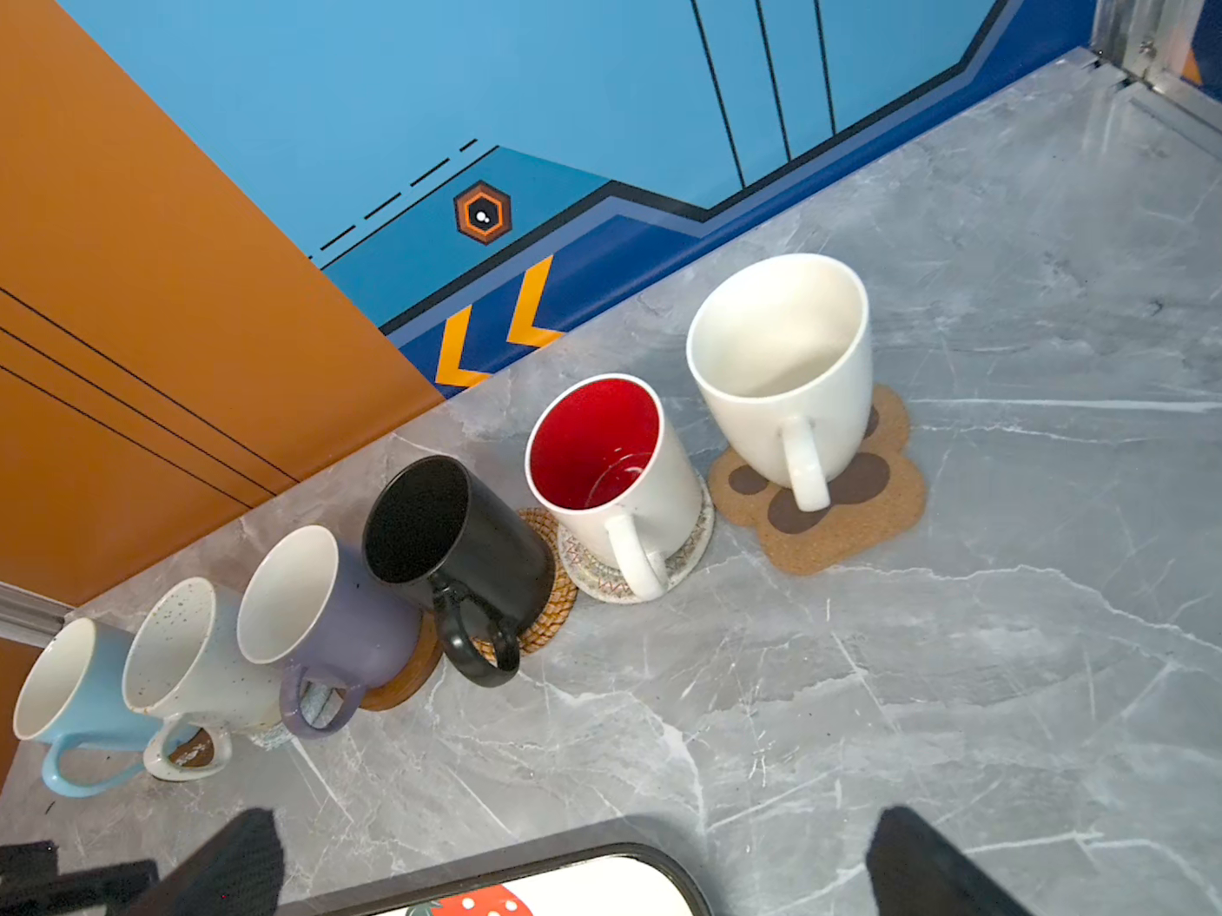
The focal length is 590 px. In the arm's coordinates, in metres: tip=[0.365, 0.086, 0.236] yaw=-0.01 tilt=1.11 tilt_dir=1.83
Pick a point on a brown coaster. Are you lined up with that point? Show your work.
Brown coaster: pixel (877, 493)
Spot straight below the gripper: (811, 878)
Error right in the image ≈ 0.071 m
Error up in the image ≈ 0.168 m
Image right, in the arm's axes = (cos(yaw), sin(yaw)) = (cos(-0.01), sin(-0.01)) = (1.000, -0.010)
Image up, in the arm's axes = (-sin(yaw), cos(yaw)) = (0.010, 1.000)
Move = error right × image right + error up × image up = 0.071 × (1.000, -0.010) + 0.168 × (0.010, 1.000) = (0.073, 0.167) m
Target = tip + move = (0.365, 0.086) + (0.073, 0.167) = (0.438, 0.253) m
Distance to move = √(0.073² + 0.167²) = 0.182 m
Lined up (within 0.02 m)? 0.182 ≥ 0.02, so no
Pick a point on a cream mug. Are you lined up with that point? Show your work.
Cream mug: pixel (188, 678)
Spot straight below the gripper: (811, 878)
Error right in the image ≈ -0.350 m
Error up in the image ≈ 0.111 m
Image right, in the arm's axes = (cos(yaw), sin(yaw)) = (cos(-0.01), sin(-0.01)) = (1.000, -0.010)
Image up, in the arm's axes = (-sin(yaw), cos(yaw)) = (0.010, 1.000)
Move = error right × image right + error up × image up = -0.350 × (1.000, -0.010) + 0.111 × (0.010, 1.000) = (-0.349, 0.115) m
Target = tip + move = (0.365, 0.086) + (-0.349, 0.115) = (0.016, 0.201) m
Distance to move = √((-0.349)² + 0.115²) = 0.367 m
Lined up (within 0.02 m)? 0.367 ≥ 0.02, so no
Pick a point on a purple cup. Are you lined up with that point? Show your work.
Purple cup: pixel (321, 620)
Spot straight below the gripper: (811, 878)
Error right in the image ≈ -0.238 m
Error up in the image ≈ 0.128 m
Image right, in the arm's axes = (cos(yaw), sin(yaw)) = (cos(-0.01), sin(-0.01)) = (1.000, -0.010)
Image up, in the arm's axes = (-sin(yaw), cos(yaw)) = (0.010, 1.000)
Move = error right × image right + error up × image up = -0.238 × (1.000, -0.010) + 0.128 × (0.010, 1.000) = (-0.237, 0.130) m
Target = tip + move = (0.365, 0.086) + (-0.237, 0.130) = (0.128, 0.216) m
Distance to move = √((-0.237)² + 0.130²) = 0.270 m
Lined up (within 0.02 m)? 0.270 ≥ 0.02, so no
